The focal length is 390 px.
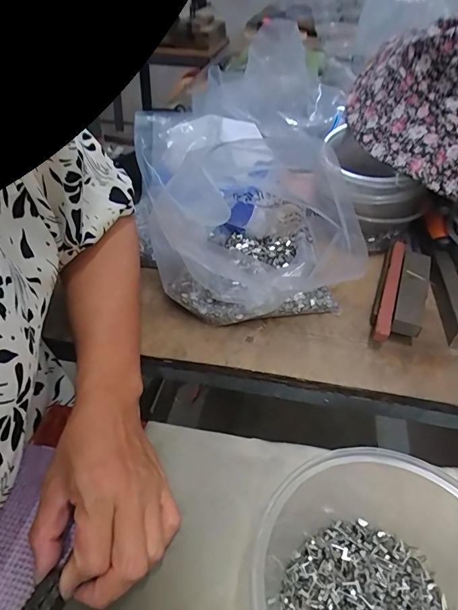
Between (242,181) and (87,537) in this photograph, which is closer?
(87,537)

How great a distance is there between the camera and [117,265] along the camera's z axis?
0.34 m

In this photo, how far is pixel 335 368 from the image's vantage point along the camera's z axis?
13.33 inches

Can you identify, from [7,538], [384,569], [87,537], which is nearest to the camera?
[87,537]

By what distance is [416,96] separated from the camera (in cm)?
36.2

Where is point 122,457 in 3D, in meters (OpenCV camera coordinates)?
(-0.068, 0.098, 0.250)

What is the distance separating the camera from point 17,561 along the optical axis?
0.842 feet

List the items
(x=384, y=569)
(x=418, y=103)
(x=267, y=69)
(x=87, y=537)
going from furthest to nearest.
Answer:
(x=267, y=69) → (x=418, y=103) → (x=384, y=569) → (x=87, y=537)

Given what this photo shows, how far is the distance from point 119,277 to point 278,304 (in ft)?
0.48

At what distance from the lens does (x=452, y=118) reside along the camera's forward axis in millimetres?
347

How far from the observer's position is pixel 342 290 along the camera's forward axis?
41.4 cm

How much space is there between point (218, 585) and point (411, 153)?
1.245 feet

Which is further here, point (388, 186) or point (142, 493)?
point (388, 186)

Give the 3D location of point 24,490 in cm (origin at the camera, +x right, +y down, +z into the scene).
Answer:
(-15.1, 13.7, 28.8)

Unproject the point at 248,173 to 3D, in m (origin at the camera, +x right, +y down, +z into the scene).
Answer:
(0.018, -0.126, 0.373)

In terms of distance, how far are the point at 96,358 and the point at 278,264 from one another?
205mm

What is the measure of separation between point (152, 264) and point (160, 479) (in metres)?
0.23

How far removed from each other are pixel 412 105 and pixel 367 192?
0.09 metres

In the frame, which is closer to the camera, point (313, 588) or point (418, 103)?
point (313, 588)

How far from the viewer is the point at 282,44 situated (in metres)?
0.43

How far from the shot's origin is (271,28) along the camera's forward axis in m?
0.43

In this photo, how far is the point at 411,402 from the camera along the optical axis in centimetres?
32.3

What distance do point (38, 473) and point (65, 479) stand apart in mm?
75
